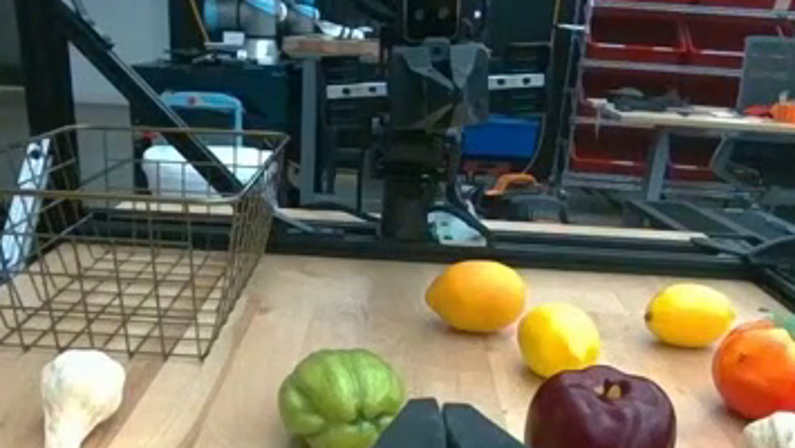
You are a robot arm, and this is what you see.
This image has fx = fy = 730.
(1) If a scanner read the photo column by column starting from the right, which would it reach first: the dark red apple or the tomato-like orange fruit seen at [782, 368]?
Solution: The tomato-like orange fruit.
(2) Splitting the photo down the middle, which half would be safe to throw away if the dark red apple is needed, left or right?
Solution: Left.
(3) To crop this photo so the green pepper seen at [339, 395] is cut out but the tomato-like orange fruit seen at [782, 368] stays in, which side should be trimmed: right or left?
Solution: Left.
